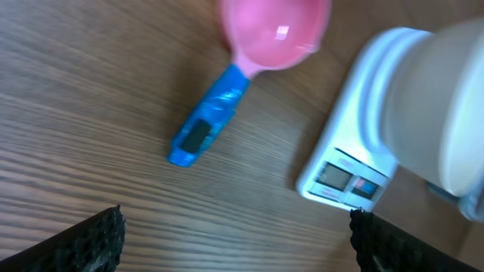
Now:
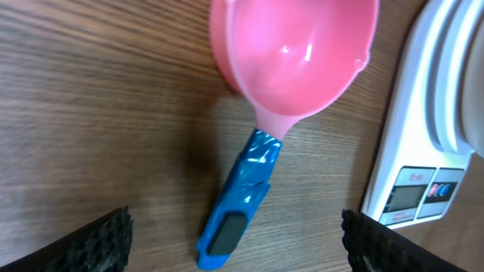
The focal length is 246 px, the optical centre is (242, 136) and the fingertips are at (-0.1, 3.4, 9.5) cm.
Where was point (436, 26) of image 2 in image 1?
[377, 51]
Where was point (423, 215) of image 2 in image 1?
[348, 203]
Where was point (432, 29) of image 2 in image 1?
[374, 53]
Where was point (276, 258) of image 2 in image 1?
[225, 188]
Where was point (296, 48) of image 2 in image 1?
[273, 30]
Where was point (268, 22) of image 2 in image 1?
[258, 6]
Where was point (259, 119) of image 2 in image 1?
[237, 57]
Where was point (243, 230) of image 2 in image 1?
[205, 141]
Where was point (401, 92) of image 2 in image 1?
[345, 94]
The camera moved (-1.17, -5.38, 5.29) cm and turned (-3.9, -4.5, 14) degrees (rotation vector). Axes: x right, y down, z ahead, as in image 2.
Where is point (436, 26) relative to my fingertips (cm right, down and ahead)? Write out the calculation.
Same point in image 1: (377, 51)
Lens distortion: small
Without the rotation = (377, 51) rotated by (3.9, 4.5, -14) degrees = (379, -8)
Parallax in x = 379 − 436 = -57 px
Pixels from centre = 379 − 242 = 137 px
Depth = (focal length × move right − pixels from centre × move ahead) / parallax = (246 × (-1.17) − 137 × 5.29) / (-57) = (-287.82 − 724.73) / (-57) = -1012.55 / (-57) = 17.8 cm
Right of the camera ≈ 14.3 cm
Down from the camera ≈ -8.1 cm
Offset = (right, down, depth) − fingertips = (14.3, -8.1, 17.8) − (-0.1, 3.4, 9.5) = (14.4, -11.5, 8.3) cm
Between the fingers? no
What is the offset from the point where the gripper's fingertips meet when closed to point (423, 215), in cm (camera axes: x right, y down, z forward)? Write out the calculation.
Same point in image 1: (348, 203)
Lens distortion: small
Without the rotation = (348, 203) rotated by (3.9, 4.5, -14) degrees = (382, 157)
Parallax in y = 157 − 215 = -58 px
Pixels from centre = 157 − 136 = 21 px
Depth = (focal length × move down − pixels from centre × move ahead) / parallax = (246 × (-5.38) − 21 × 5.29) / (-58) = (-1323.48 − 111.09) / (-58) = -1434.57 / (-58) = 24.7 cm
Right of the camera ≈ 18.4 cm
Down from the camera ≈ 8.0 cm
Offset = (right, down, depth) − fingertips = (18.4, 8.0, 24.7) − (-0.1, 3.4, 9.5) = (18.5, 4.6, 15.2) cm
Between the fingers? no
